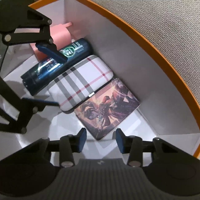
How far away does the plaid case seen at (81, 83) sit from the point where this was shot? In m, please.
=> ~0.173 m
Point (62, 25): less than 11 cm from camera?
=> nope
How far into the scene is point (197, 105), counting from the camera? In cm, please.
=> ~8.0 cm
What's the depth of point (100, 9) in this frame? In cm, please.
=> ~10.9 cm
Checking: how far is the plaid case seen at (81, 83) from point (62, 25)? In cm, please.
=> ~12.0 cm
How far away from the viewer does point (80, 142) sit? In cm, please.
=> ~9.9 cm
